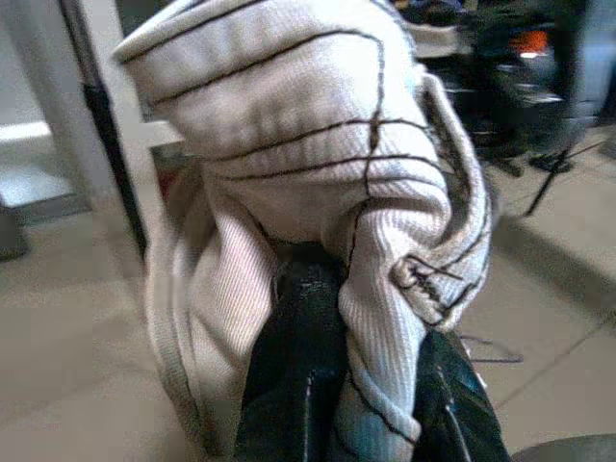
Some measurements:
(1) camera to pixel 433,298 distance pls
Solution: I'd say 6.1cm.
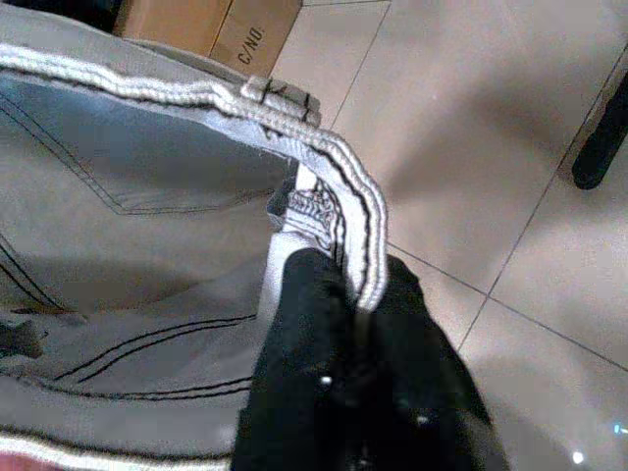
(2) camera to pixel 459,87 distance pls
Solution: I'd say 80.3cm.
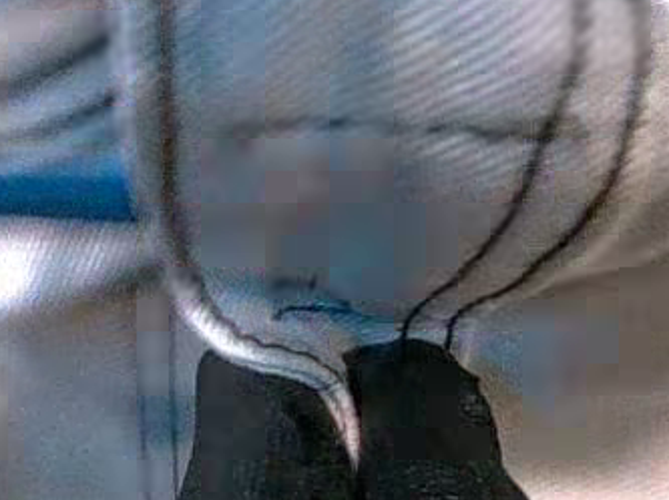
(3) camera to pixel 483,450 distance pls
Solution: I'd say 6.9cm.
